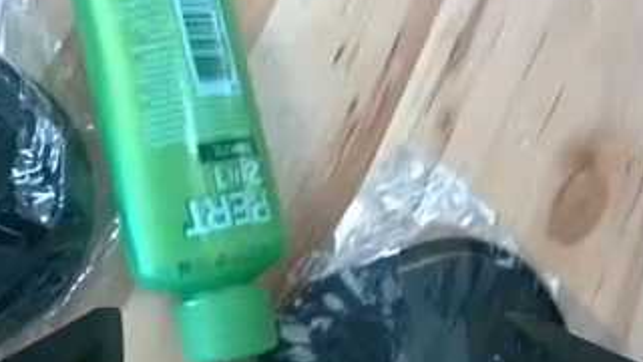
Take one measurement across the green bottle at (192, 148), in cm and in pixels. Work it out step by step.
Physical size ≈ 3.6 cm
Edges: (109, 167), (262, 133)
Apparent size = √((262 - 109)² + (167 - 133)²) = 157 px
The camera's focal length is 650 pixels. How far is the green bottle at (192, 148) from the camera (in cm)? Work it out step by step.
Depth = focal length · physical size / apparent size = 650 · 3.6 / 157 = 14.9 cm
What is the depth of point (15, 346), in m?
0.154
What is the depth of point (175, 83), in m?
0.144
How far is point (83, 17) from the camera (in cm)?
14.7
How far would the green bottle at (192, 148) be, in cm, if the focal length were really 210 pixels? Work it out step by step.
Depth = focal length · physical size / apparent size = 210 · 3.6 / 157 = 4.8 cm
